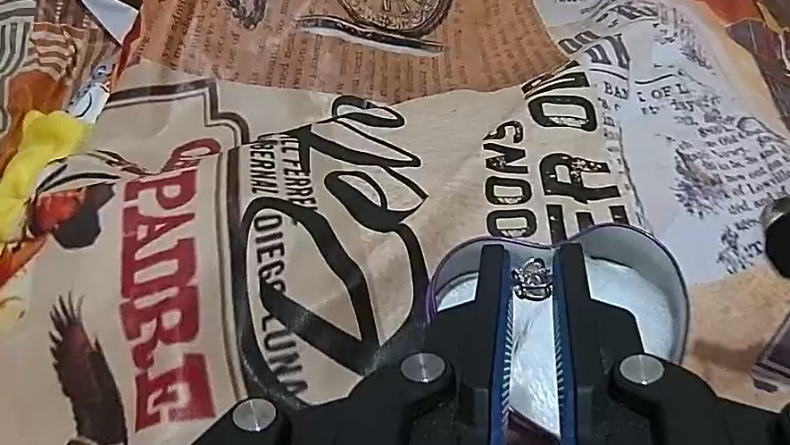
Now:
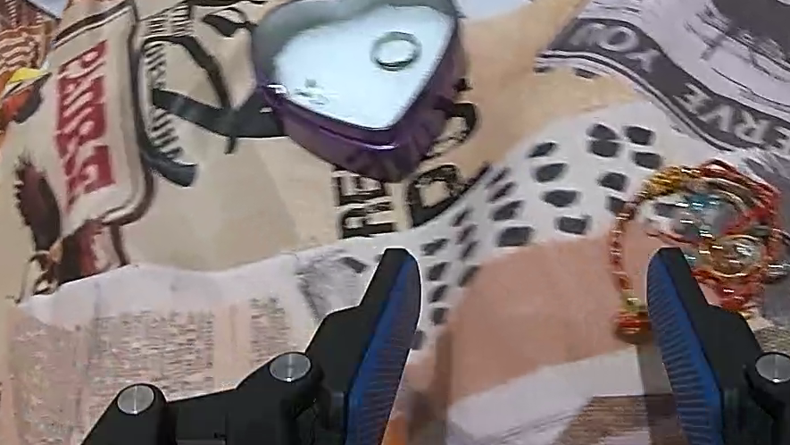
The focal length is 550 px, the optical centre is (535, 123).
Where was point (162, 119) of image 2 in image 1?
[280, 337]
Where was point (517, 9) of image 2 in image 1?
[718, 283]
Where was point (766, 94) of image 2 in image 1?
out of view
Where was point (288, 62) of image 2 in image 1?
hidden
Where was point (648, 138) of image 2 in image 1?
out of view
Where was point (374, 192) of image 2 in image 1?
out of view
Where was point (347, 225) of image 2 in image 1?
out of view
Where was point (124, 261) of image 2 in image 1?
out of view
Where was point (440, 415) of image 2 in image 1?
out of view
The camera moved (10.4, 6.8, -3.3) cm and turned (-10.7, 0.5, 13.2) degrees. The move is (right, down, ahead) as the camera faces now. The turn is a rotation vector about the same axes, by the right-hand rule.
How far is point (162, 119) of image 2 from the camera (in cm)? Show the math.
In image 1: (280, 337)
Lens distortion: too large to triangulate
Estimated depth ~ 22.7 cm
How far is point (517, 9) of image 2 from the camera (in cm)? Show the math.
In image 1: (718, 283)
Lens distortion: too large to triangulate
Estimated depth ~ 28.5 cm
